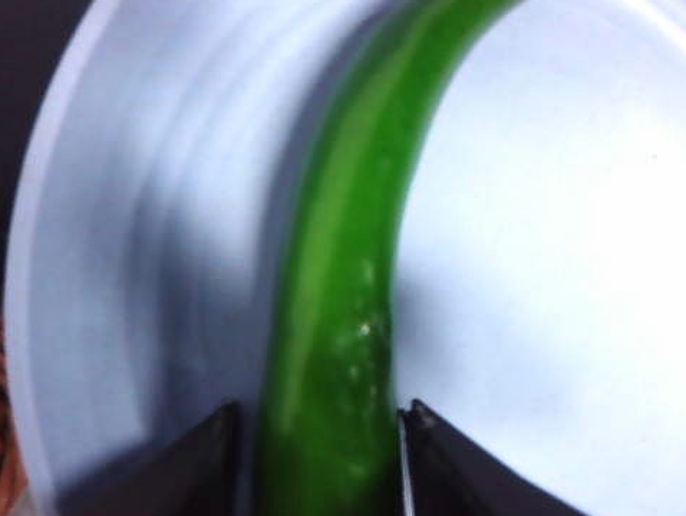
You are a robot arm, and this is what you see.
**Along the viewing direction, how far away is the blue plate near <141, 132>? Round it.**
12 cm

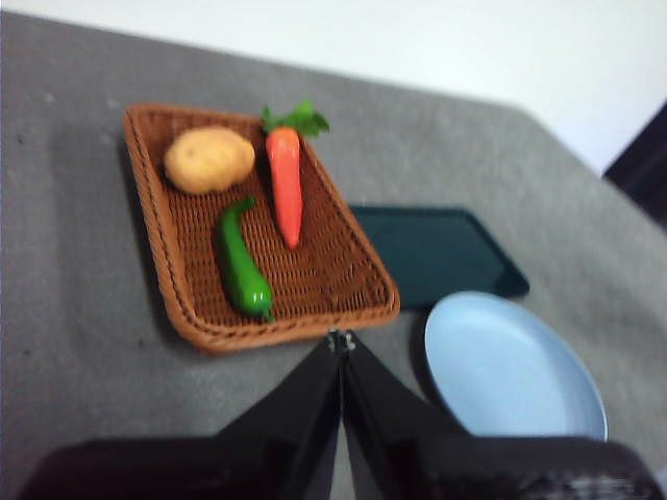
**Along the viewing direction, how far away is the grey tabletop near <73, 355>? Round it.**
34 cm

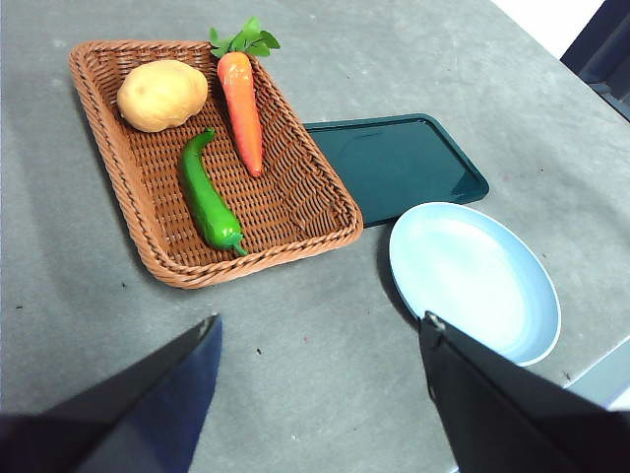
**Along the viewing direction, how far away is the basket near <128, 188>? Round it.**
35 cm

